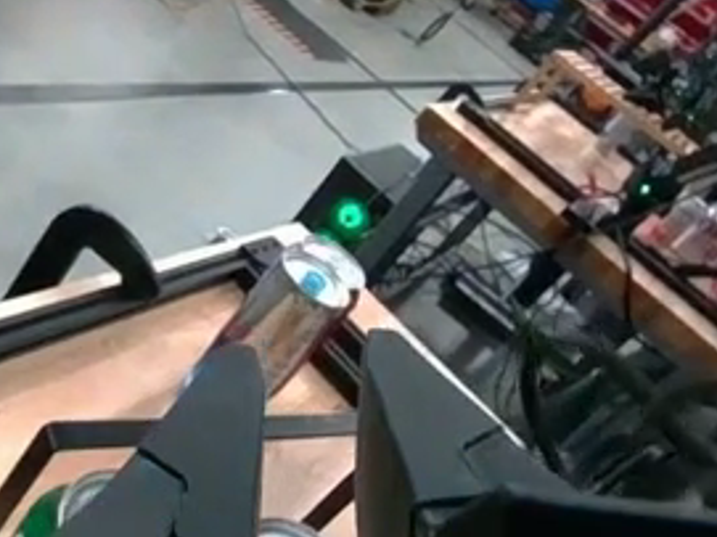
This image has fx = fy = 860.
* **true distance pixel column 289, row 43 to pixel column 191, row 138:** 1.68 m.
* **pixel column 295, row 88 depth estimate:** 4.13 m.
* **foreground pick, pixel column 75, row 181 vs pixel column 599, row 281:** Pixel column 599, row 281.
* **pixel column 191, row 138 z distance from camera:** 3.07 m.
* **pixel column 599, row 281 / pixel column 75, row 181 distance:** 1.46 m.
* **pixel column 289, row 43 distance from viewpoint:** 4.56 m.
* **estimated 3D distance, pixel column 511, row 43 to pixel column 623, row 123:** 3.71 m.
